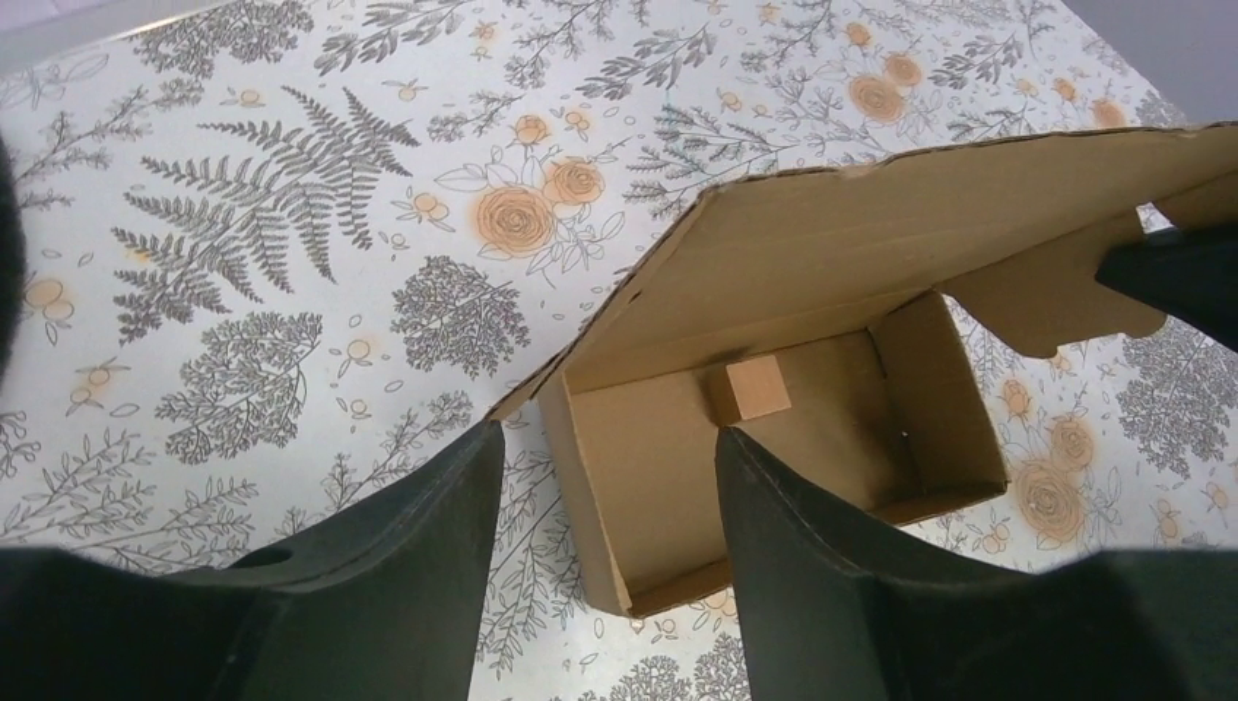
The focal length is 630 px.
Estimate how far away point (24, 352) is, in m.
0.24
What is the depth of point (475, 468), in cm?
11.8
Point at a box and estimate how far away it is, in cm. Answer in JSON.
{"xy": [848, 251], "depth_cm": 16.1}
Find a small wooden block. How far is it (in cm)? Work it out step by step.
Location: (745, 383)
Edge pixels: (712, 400), (782, 379)
Span in pixels = √((782 - 712)² + (400 - 379)²) = 73 px
Actual span ≈ 3.3 cm
Distance from the camera = focal length × actual span / span in pixels = 630 × 3.3 / 73 = 28.5 cm
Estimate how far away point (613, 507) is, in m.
0.27
